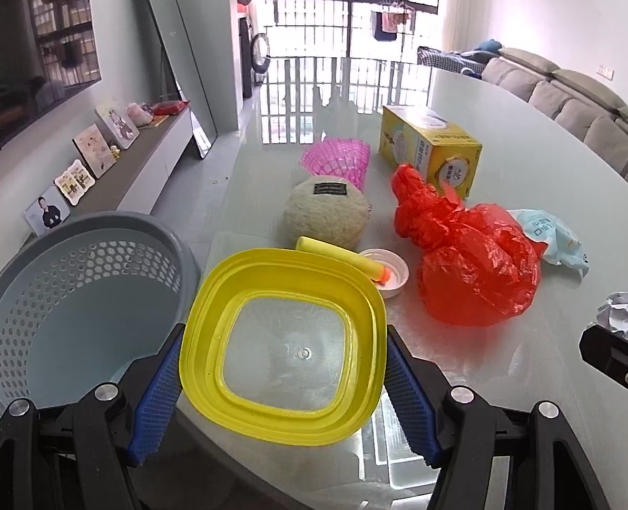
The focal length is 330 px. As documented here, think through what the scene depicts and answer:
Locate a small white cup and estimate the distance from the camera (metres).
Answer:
(385, 271), 0.225 metres

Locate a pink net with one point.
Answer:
(337,160)

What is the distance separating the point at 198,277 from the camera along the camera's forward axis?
259mm

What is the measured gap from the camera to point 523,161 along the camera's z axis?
1.425ft

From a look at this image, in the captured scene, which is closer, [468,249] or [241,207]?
[468,249]

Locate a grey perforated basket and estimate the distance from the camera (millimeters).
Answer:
(74, 315), 337 millimeters

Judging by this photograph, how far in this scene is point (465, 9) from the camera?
2801mm

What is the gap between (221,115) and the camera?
7.137 feet

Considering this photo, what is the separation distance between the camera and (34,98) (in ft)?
2.04

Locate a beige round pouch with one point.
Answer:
[327,215]

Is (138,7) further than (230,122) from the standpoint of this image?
No

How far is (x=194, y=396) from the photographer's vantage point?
0.09m

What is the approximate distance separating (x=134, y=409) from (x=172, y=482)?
0.40 meters

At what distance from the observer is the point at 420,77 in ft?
2.69

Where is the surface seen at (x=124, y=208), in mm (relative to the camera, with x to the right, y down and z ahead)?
(-640, -155, 956)

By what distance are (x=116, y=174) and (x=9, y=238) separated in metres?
0.49

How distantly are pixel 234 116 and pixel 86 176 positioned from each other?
1.51 meters

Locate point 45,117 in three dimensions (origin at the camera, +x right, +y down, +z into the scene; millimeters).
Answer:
(-928, -483, 760)

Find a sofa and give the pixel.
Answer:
(627, 141)

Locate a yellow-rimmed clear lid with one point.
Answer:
[285, 347]

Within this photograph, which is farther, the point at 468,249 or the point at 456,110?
the point at 456,110

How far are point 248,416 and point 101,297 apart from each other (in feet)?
1.22

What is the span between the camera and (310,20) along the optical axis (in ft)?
10.32
